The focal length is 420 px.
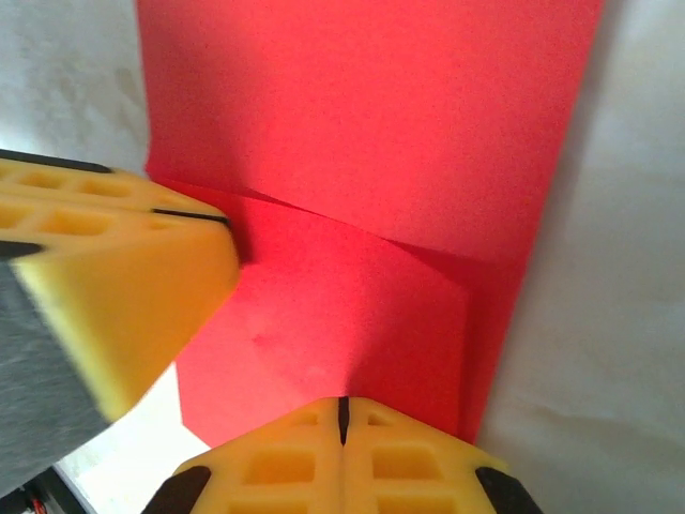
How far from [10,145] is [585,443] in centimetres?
22.2

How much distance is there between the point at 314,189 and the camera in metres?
0.082

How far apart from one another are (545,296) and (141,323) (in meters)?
0.068

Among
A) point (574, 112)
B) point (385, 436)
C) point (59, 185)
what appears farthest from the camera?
point (59, 185)

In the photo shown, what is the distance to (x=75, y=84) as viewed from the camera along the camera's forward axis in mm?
126

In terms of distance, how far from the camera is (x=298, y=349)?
0.100 meters

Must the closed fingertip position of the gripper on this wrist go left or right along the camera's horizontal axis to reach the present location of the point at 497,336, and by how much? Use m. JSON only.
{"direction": "right", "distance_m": 0.024}

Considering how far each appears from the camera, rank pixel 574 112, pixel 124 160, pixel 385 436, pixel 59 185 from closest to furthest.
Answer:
1. pixel 574 112
2. pixel 385 436
3. pixel 59 185
4. pixel 124 160

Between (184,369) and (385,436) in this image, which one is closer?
(385,436)

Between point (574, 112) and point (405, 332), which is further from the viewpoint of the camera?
point (405, 332)

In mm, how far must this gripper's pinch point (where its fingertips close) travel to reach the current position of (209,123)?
73

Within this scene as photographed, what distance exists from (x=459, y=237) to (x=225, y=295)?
0.174 feet

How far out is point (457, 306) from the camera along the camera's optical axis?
71mm

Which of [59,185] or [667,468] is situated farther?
[59,185]

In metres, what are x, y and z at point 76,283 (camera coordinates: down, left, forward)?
(0.003, 0.041, 0.064)

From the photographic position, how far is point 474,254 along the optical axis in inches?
2.62

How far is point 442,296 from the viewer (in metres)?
0.072

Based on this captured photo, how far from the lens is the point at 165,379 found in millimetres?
152

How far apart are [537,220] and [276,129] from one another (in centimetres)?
5.2

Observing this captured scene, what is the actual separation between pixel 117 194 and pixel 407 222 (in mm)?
70

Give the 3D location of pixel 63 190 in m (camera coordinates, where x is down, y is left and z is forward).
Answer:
(-0.016, 0.061, 0.090)

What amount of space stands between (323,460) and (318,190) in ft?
0.157

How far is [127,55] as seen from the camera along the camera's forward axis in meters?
0.106

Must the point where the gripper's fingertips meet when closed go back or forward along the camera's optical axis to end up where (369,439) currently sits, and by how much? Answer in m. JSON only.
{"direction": "back", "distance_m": 0.022}

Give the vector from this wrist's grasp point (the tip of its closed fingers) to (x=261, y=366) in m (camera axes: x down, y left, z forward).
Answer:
(-0.008, 0.022, 0.018)

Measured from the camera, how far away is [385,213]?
7.4 centimetres

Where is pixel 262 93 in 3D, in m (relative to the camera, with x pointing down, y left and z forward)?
(-0.033, 0.016, 0.083)
